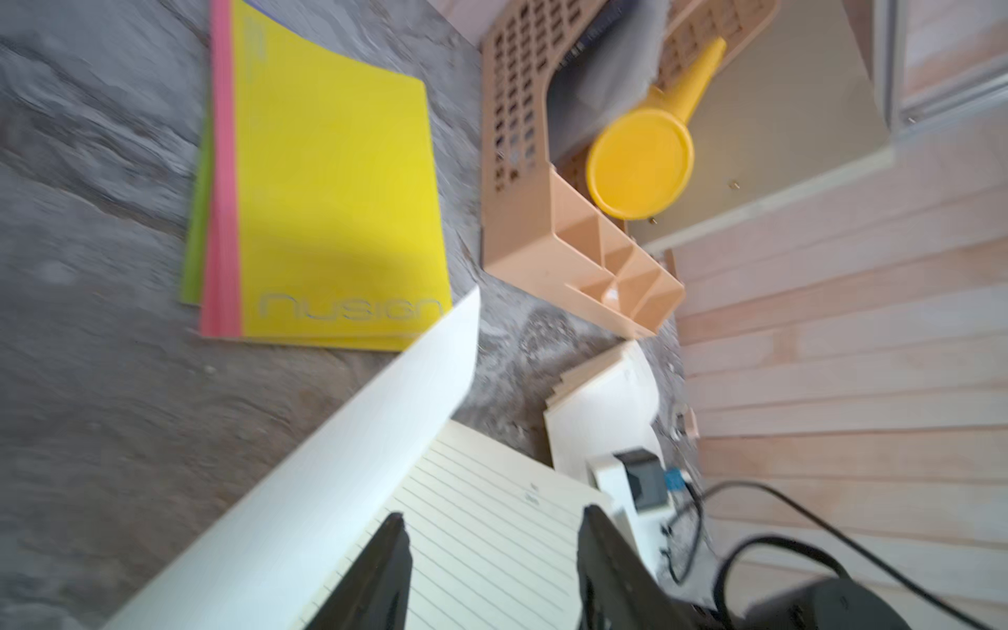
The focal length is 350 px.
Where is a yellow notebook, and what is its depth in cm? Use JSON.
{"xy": [327, 243], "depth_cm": 22.9}
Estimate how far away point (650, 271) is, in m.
0.476
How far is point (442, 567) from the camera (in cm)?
21.0
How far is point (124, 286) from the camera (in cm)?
17.4
